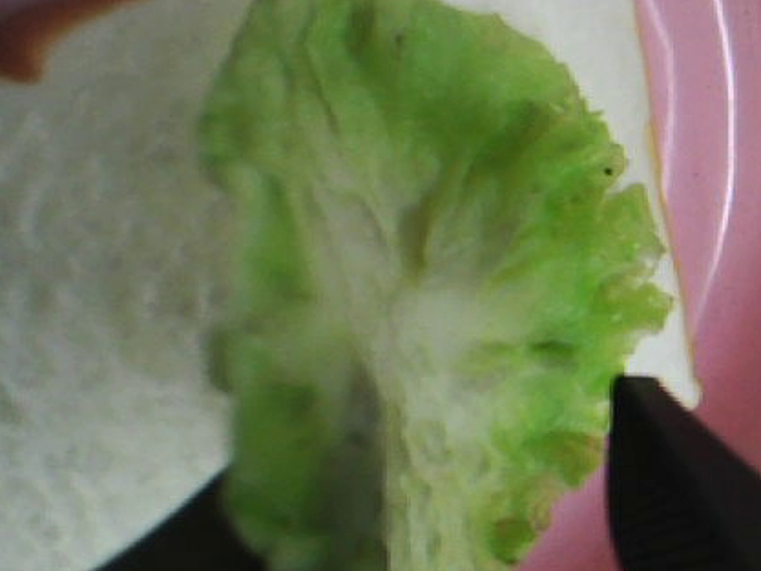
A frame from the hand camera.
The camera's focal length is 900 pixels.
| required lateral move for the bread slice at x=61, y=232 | left |
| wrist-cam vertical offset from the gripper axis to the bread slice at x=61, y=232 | 2.7 centimetres up |
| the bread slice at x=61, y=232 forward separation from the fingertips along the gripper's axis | 0.8 centimetres |
